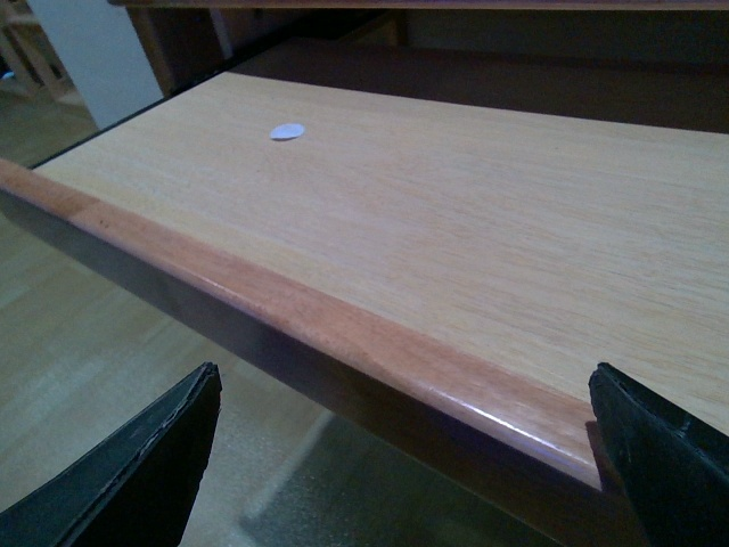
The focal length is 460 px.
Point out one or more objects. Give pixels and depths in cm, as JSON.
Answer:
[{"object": "small white round disc", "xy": [287, 130], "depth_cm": 32.6}, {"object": "light wood pull-out shelf", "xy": [343, 331], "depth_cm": 15.1}]

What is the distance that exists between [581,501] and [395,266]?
11.4cm

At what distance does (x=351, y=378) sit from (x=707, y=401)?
0.353ft

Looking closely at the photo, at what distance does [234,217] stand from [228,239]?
2.2cm

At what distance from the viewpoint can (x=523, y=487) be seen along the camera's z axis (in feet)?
0.400

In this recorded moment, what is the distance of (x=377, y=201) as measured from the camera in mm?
241

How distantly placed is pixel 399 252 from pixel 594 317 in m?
0.084

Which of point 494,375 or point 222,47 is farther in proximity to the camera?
point 222,47

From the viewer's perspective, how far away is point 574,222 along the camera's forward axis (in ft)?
0.672

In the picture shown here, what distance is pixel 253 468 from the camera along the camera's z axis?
2.876 feet

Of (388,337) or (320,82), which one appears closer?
(388,337)

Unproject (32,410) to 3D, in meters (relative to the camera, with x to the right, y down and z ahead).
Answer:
(-0.788, 0.312, 1.064)

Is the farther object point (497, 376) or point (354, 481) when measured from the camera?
point (354, 481)

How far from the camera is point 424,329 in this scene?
170mm

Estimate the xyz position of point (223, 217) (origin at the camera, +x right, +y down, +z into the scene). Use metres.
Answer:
(-0.077, -0.034, 0.249)

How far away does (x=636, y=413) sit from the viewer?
0.279 feet

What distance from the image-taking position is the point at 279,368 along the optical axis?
0.177 meters

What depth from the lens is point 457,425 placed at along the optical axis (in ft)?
0.413
